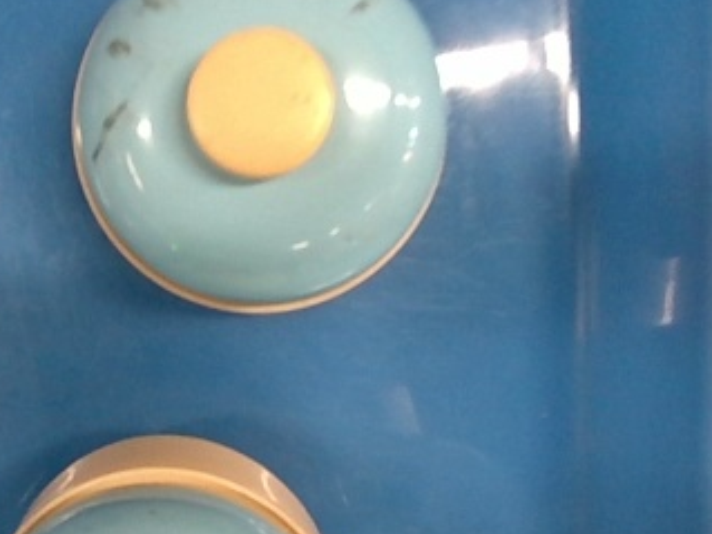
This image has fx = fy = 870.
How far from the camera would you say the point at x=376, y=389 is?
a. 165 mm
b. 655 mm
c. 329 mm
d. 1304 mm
a
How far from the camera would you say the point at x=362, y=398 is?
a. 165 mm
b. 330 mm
a
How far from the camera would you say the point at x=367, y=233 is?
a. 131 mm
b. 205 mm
a
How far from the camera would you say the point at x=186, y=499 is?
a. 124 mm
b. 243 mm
a
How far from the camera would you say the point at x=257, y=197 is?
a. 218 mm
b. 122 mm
b
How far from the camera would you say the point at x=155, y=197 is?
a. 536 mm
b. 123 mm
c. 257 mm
b
